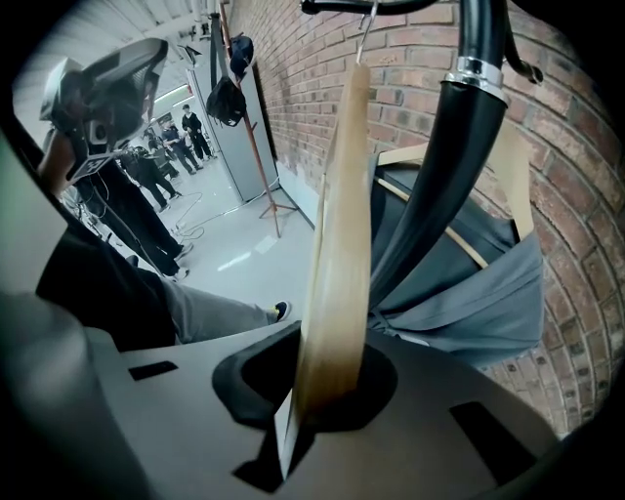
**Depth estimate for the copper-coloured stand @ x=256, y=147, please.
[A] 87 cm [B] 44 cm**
A

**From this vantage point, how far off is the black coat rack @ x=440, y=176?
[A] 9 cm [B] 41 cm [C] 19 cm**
A

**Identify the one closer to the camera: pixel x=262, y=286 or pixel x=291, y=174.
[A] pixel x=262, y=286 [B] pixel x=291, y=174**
A

